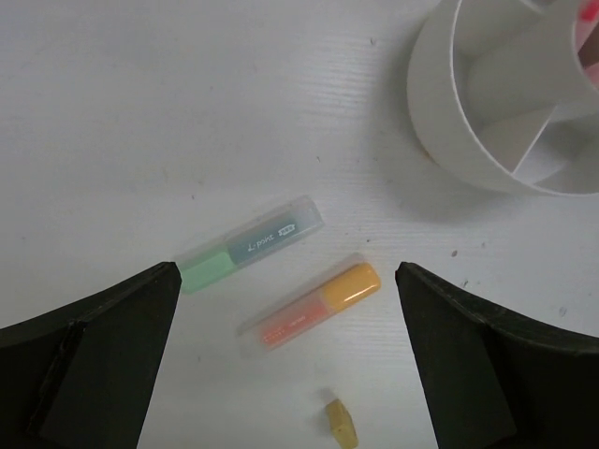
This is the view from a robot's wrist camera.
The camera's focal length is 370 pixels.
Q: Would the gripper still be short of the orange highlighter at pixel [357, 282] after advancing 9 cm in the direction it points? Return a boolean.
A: False
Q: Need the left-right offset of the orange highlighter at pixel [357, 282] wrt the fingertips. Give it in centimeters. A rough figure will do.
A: 5 cm right
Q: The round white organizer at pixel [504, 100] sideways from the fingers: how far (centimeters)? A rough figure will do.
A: 12 cm right
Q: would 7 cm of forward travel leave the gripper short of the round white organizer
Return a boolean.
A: True
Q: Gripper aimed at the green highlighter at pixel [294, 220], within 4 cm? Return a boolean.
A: False
